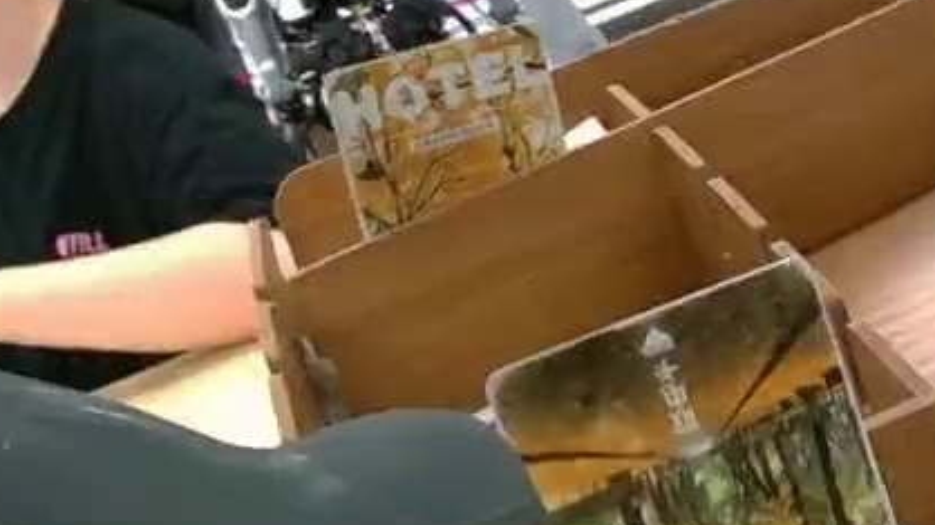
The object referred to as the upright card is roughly 5.4 cm long.
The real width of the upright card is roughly 3.7 cm.
